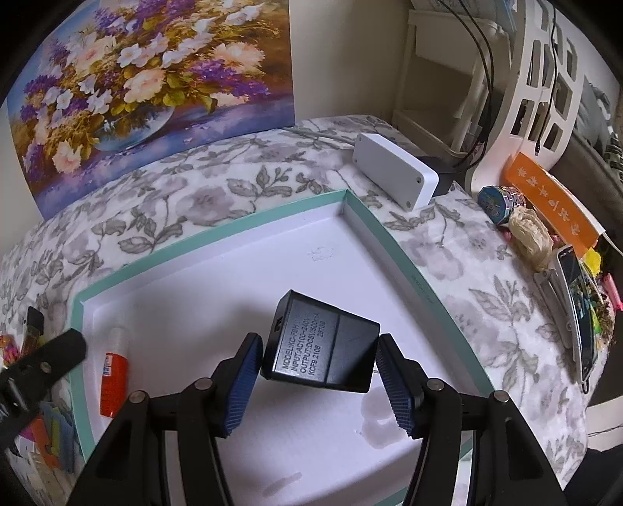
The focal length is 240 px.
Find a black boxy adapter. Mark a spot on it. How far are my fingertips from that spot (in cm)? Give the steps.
Where the fingertips would meet: at (317, 340), depth: about 12.9 cm
Black boxy adapter: at (321, 345), depth: about 10.2 cm
Ahead = object depth - fingertip depth = 10.2 - 12.9 = -2.7 cm
Right of the fingertips: about 0.2 cm
Down from the fingertips: about -0.6 cm
Straight-line distance = sqrt(ahead^2 + right^2 + down^2) = sqrt((-2.7)^2 + 0.2^2 + (-0.6)^2) = 2.8 cm
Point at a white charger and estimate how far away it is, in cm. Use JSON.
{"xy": [405, 178], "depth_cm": 22.9}
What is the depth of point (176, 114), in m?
0.273
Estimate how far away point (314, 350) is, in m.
0.100
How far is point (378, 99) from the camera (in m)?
0.424
